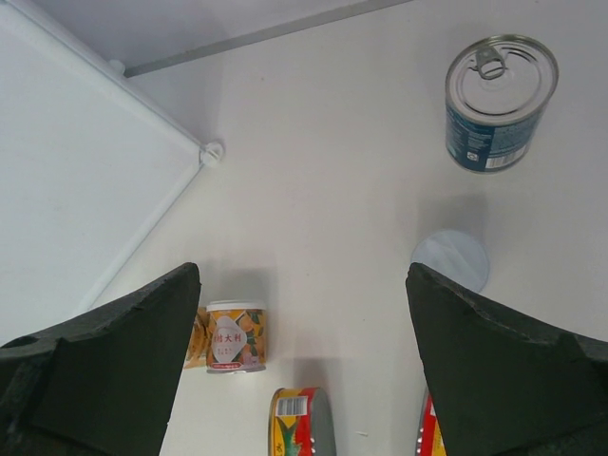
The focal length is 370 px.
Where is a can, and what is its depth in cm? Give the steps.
Position in the image: (501, 81)
Edge pixels: (462, 166), (521, 36)
Size in the image = sqrt((521 - 462)^2 + (166 - 36)^2) = 143 px
True size: about 12.9 cm
Distance from the camera = focal length * true size / size in the image = 370 * 12.9 / 143 = 33.4 cm
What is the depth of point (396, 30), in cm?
48.6
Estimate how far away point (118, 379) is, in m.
0.09
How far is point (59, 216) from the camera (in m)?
0.41
